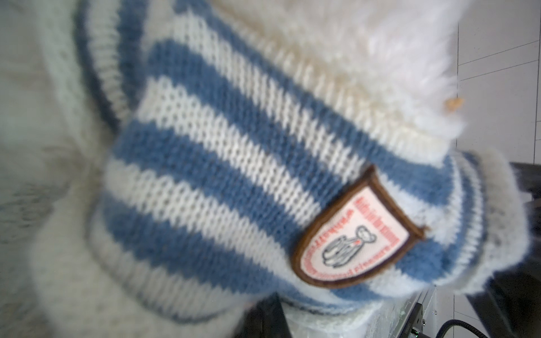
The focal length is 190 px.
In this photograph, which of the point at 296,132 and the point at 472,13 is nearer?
the point at 296,132

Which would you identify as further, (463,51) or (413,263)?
(463,51)

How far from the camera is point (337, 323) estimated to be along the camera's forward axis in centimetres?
8.4

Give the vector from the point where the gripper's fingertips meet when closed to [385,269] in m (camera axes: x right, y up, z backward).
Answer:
(0.040, 0.024, 0.035)

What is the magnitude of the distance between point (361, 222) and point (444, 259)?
0.103 ft

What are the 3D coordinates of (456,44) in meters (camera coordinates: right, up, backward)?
(0.514, 0.333, -0.497)

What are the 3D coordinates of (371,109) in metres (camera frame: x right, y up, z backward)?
(0.027, 0.016, -0.045)

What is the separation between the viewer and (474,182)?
0.06 m

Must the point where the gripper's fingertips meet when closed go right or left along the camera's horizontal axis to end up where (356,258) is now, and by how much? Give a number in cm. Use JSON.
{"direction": "right", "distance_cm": 3.0}

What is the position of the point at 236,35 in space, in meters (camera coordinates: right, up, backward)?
(-0.006, 0.031, -0.044)

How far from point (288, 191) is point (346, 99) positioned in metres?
0.03

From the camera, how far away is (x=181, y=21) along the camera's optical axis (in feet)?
0.14

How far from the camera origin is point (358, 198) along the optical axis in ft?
0.16

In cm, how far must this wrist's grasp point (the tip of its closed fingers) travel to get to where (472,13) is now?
78.2

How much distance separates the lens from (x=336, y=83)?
1.72 inches

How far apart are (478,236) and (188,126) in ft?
0.29

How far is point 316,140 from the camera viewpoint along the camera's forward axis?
4.6 cm

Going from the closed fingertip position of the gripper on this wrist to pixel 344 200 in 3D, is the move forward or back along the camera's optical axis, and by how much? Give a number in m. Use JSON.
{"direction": "back", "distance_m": 0.044}

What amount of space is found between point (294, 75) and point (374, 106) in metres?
0.02

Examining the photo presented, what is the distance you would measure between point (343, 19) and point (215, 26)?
0.096ft

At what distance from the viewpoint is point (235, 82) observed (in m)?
0.04

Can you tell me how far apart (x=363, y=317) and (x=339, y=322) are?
0.01 meters

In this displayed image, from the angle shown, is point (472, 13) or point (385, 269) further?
point (472, 13)

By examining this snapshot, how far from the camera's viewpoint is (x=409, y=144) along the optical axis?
0.05 m

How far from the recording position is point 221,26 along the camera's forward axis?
4.4 cm
